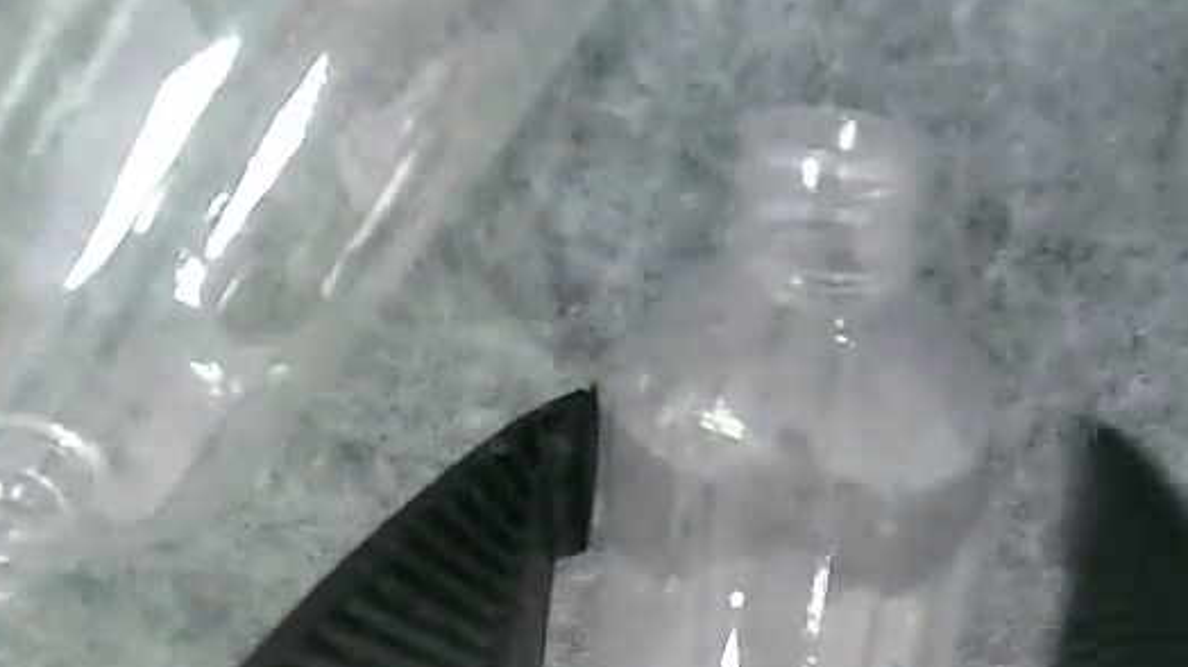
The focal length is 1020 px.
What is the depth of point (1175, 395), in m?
0.143
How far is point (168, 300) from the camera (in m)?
0.133
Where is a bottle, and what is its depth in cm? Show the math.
Position in the image: (796, 407)
Endpoints: (604, 455), (987, 467)
Apparent size = √((987 − 604)² + (467 − 455)²) = 383 px
Actual size ≈ 5.1 cm
Depth = focal length × actual size ÷ apparent size = 1020 × 5.1 ÷ 383 = 13.6 cm
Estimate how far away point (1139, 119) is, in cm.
12.8
